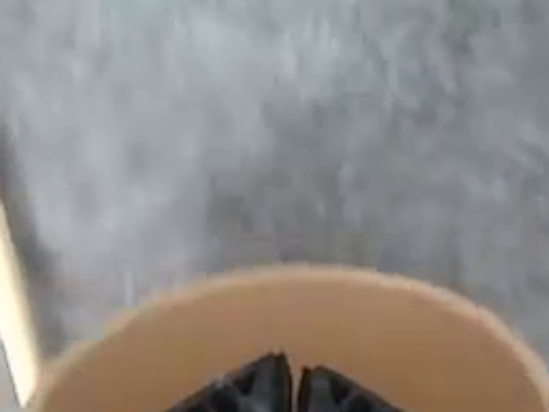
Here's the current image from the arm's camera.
From the lens, the point at x=75, y=185 is about 6.8 inches away.
The estimated depth of the point at x=203, y=173 from the camera is 6.7 inches.
The distance from the camera to the point at x=364, y=54 is 6.4 inches.
In camera coordinates, the point at x=281, y=117 has a depth of 6.5 inches.
Measured from the camera, the point at x=505, y=20 is 6.2 inches away.
The point at x=184, y=234 appears at a camera distance of 6.8 inches.
The vector from the point at x=75, y=185 to the point at x=290, y=113 has a length of 1.6 inches.
